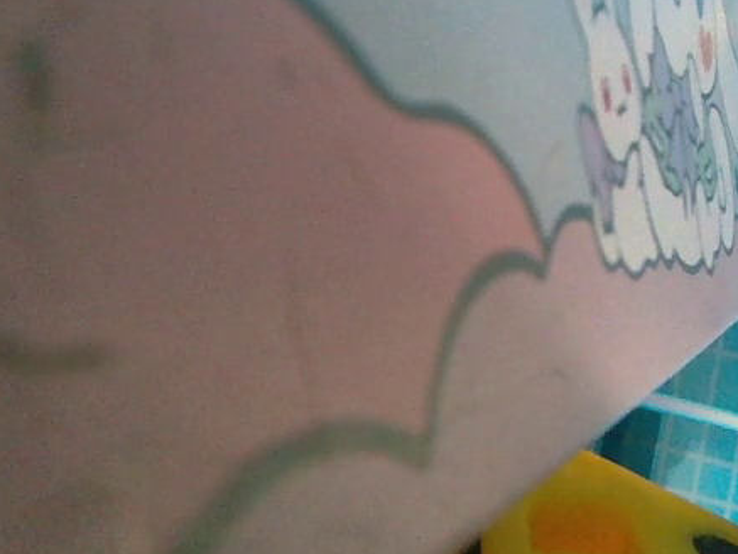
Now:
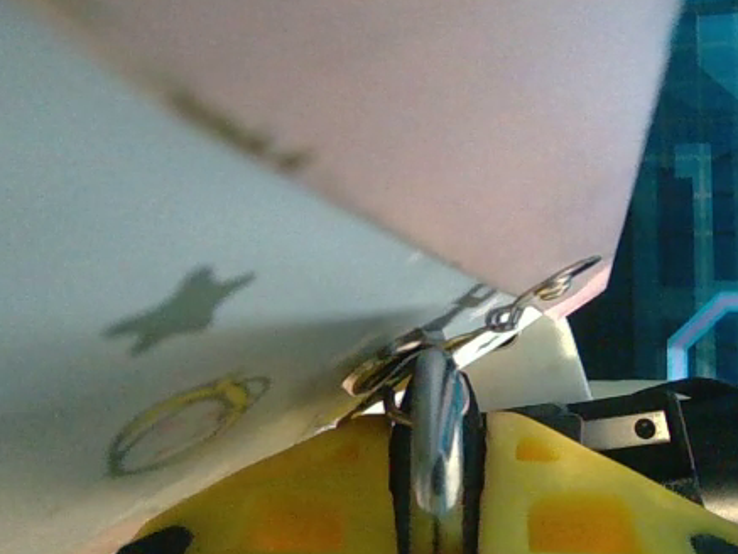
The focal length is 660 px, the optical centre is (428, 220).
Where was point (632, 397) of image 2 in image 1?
moved
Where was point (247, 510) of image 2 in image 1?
on the gripper
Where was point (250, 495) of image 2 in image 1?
on the gripper
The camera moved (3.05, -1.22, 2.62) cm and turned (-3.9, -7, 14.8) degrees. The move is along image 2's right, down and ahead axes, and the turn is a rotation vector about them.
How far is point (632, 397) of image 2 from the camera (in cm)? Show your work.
Match in image 1: it moved, so can't triangulate
Depth: about 19.0 cm
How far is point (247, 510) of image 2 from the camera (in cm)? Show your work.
Match in image 1: it moves with the camera, so can't triangulate
Depth: about 6.8 cm
